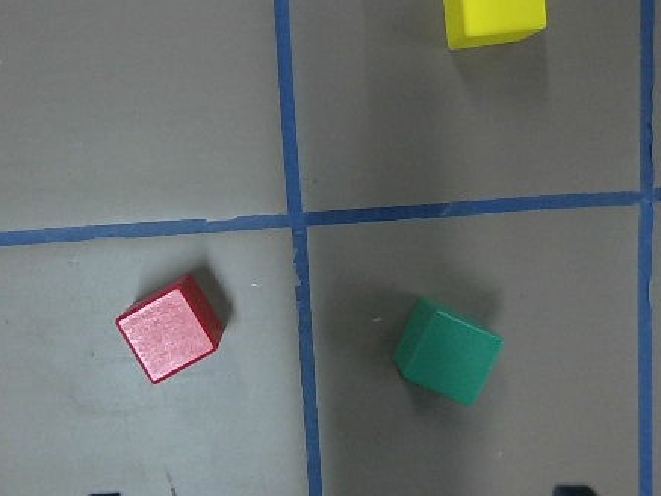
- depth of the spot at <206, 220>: 47 cm
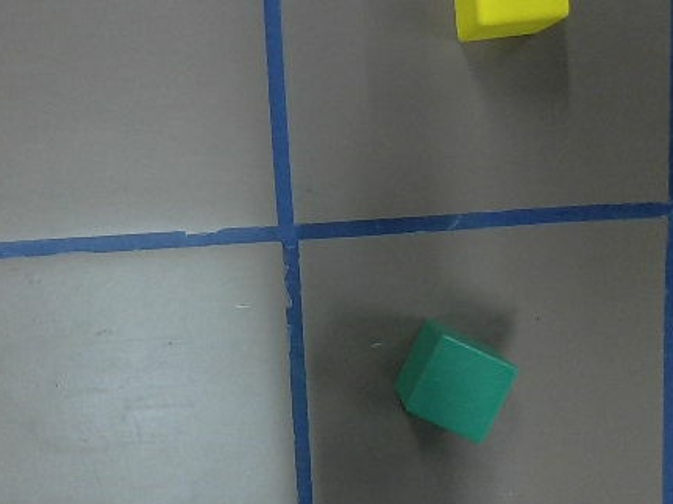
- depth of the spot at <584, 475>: 47 cm
